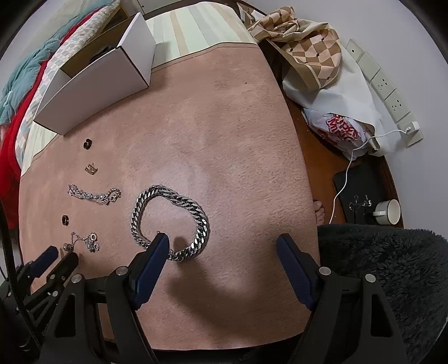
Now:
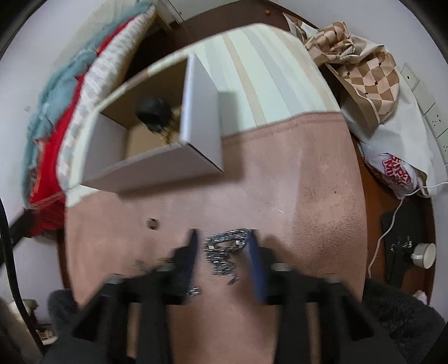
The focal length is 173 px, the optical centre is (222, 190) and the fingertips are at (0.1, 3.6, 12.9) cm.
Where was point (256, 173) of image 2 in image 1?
[175, 82]
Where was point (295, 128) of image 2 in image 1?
[211, 51]
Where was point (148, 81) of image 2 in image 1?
[102, 36]
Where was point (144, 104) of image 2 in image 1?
[96, 52]
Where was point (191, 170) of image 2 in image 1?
[123, 87]
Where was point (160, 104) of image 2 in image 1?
[108, 48]
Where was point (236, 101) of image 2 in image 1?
[168, 46]
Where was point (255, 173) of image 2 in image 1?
[175, 82]
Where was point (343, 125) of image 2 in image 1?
[257, 50]
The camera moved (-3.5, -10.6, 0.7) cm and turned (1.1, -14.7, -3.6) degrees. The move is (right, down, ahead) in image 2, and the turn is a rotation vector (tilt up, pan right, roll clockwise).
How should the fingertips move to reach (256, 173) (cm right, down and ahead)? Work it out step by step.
In image 1: (175, 82)
Lens distortion: too large to triangulate
Depth ≈ 16.6 cm
Right of the camera = (x - centre x) * depth / focal length = (256 - 222) * 16.6 / 173 = 3.3 cm
Down from the camera = (y - centre y) * depth / focal length = (173 - 190) * 16.6 / 173 = -1.6 cm
From the fingertips = (right, down, depth) - fingertips = (3.3, -1.6, 16.6) - (0.1, 3.6, 12.9) = (3.2, -5.2, 3.7) cm
Between the fingers? no
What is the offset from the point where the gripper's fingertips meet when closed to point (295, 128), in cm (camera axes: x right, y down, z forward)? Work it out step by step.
In image 1: (211, 51)
Lens distortion: too large to triangulate
Depth ≈ 16.0 cm
Right of the camera ≈ 7.5 cm
Down from the camera ≈ -6.4 cm
From the fingertips = (right, down, depth) - fingertips = (7.5, -6.4, 16.0) - (0.1, 3.6, 12.9) = (7.4, -10.0, 3.1) cm
Between the fingers? no
